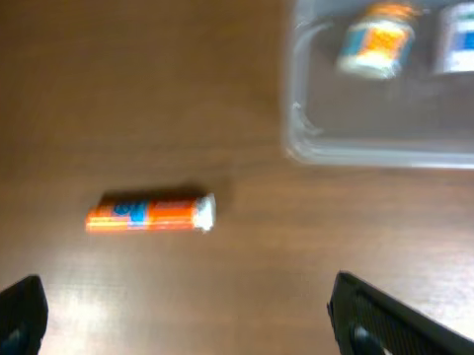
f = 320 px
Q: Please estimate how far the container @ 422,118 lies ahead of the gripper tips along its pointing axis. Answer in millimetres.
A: About 218 mm
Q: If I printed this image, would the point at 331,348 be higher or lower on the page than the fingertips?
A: Lower
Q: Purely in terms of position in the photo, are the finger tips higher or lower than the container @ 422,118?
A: Lower
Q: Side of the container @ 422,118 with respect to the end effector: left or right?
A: Right
